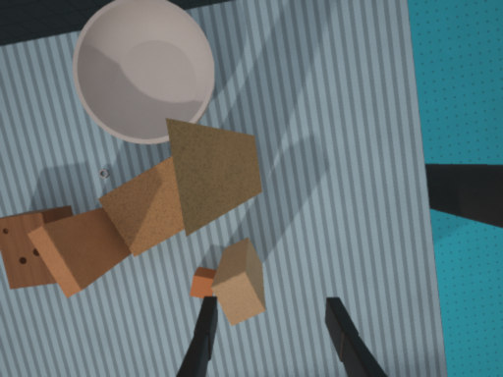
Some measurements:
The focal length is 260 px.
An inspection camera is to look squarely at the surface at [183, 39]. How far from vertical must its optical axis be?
roughly 40°
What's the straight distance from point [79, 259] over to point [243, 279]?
roughly 14.9 cm
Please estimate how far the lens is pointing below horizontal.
roughly 84°
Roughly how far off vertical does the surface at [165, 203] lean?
roughly 90°
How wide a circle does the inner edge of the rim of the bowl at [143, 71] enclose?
roughly 12.7 cm
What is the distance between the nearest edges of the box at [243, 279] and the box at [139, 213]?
roughly 4.5 cm
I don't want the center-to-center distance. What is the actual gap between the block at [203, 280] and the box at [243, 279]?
roughly 1.9 cm
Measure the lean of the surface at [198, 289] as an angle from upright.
roughly 90°
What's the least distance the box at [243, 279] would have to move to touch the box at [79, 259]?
roughly 11.0 cm
